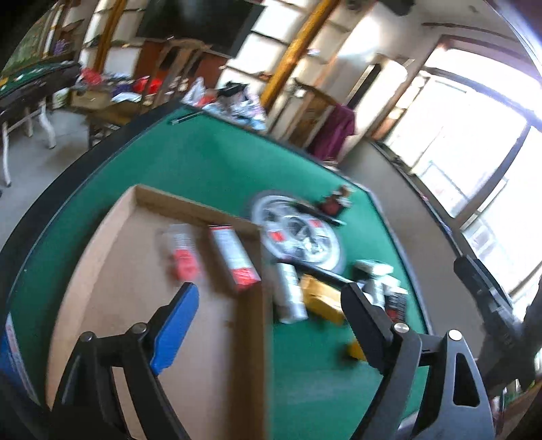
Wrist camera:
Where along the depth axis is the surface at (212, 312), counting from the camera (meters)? About 0.216 meters from the camera.
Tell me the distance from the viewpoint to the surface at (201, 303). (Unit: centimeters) Roughly 21.6 centimeters.
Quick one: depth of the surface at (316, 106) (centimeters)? 115.2 centimeters from the camera.
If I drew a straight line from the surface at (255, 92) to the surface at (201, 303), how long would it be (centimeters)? ~222.8 centimeters
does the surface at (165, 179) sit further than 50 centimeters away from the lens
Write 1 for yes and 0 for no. 0
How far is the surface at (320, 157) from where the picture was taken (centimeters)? About 128.3 centimeters from the camera.
